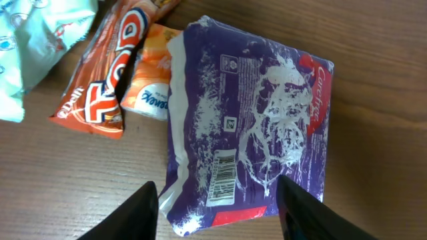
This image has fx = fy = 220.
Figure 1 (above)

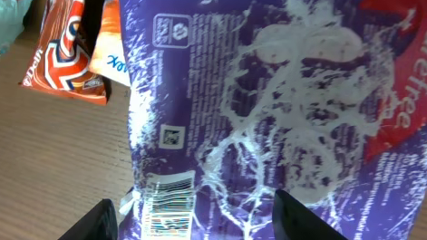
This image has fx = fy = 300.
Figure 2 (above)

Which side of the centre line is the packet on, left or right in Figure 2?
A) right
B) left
A)
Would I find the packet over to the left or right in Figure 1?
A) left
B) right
A)
